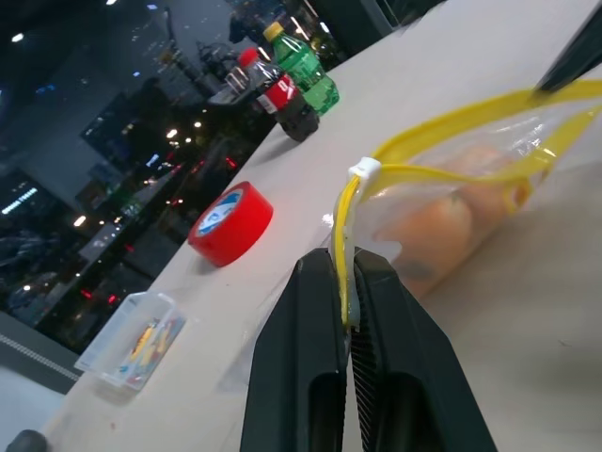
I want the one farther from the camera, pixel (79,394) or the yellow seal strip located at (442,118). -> pixel (79,394)
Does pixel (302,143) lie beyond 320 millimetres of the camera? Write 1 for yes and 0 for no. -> 1
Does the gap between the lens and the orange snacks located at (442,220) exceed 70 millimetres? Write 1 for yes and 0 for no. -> 1
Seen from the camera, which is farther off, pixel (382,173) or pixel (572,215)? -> pixel (572,215)
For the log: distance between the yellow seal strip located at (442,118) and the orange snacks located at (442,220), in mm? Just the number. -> 46
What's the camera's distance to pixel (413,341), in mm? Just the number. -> 63
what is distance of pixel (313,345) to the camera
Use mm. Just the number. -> 62
